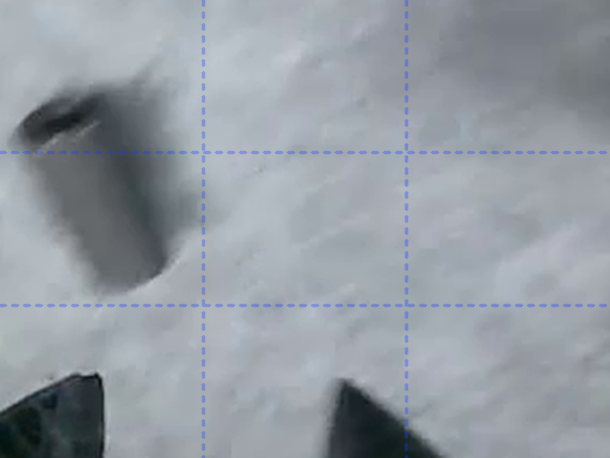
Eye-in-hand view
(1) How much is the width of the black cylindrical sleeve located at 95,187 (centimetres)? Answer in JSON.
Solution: {"answer_cm": 1.6}
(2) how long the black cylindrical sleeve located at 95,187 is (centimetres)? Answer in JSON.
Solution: {"answer_cm": 3.7}
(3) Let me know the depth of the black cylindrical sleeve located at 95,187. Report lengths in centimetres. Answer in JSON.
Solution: {"answer_cm": 16.9}
